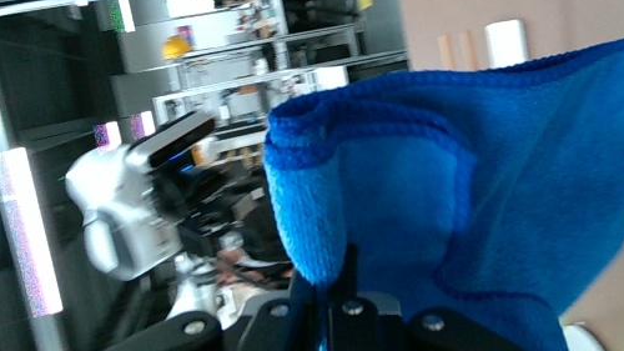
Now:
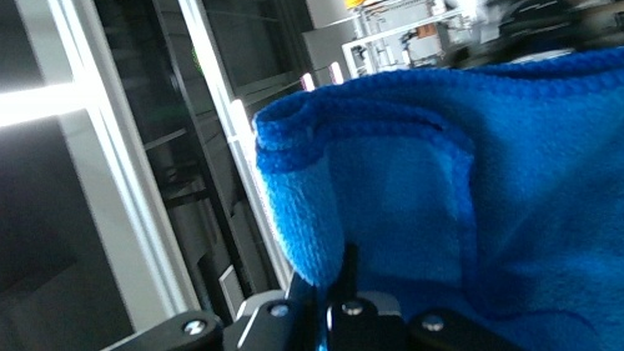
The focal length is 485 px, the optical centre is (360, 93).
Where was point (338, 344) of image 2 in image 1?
on the gripper
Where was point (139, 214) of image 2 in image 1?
out of view
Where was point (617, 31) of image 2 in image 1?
hidden
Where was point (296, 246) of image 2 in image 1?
moved
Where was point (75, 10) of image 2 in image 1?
out of view
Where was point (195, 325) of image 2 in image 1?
on the gripper
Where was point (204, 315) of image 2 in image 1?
on the gripper
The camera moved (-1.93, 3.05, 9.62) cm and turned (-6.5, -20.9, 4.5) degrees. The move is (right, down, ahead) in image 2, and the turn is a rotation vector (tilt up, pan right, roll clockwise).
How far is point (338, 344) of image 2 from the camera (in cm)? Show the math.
In image 1: it moves with the camera, so can't triangulate
Depth by eye ≈ 9.9 cm
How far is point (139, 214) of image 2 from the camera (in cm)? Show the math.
In image 1: out of view, so can't triangulate
Depth by eye ≈ 86.5 cm
